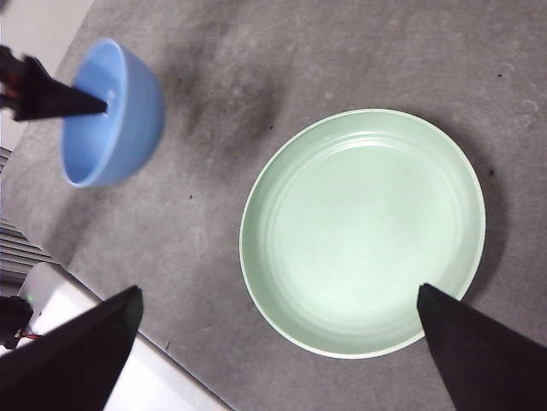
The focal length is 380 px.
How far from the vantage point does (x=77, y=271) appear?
1.664ft

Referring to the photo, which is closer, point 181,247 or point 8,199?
point 181,247

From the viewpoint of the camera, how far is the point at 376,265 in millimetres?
303

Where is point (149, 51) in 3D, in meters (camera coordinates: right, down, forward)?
(-0.200, -0.234, 0.594)

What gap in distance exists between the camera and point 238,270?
0.376m

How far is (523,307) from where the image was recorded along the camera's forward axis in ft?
0.825

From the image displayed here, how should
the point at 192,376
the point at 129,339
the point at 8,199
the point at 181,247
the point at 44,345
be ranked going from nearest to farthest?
1. the point at 44,345
2. the point at 129,339
3. the point at 192,376
4. the point at 181,247
5. the point at 8,199

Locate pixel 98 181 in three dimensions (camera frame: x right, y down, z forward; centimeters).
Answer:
(-14.6, -1.9, 31.1)

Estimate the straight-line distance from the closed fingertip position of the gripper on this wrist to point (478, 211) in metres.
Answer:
0.191

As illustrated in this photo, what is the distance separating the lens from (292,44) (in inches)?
17.27

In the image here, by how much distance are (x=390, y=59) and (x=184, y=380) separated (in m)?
0.361

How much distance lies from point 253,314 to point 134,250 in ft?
0.627

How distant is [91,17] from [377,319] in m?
0.774

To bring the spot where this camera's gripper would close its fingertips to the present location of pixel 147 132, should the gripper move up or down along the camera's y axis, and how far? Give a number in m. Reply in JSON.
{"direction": "up", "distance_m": 0.087}

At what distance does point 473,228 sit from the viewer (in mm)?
263

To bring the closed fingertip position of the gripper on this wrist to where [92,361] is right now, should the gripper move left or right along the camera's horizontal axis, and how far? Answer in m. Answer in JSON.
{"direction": "left", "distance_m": 0.047}

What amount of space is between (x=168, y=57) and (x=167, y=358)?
1.340ft

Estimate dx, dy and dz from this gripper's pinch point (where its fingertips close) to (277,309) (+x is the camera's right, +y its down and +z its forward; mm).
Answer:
(-3, 57, 193)

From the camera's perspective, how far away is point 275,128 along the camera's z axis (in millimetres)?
410

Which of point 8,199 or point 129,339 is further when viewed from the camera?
point 8,199

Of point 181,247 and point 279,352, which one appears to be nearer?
point 279,352

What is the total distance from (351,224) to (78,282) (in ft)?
1.268

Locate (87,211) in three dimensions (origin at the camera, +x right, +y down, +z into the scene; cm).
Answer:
(-26.8, 1.1, 54.0)

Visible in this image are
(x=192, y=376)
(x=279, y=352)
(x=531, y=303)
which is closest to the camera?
(x=531, y=303)

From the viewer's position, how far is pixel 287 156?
358 millimetres

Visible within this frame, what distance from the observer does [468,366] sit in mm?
94

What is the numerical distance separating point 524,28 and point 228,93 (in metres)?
0.303
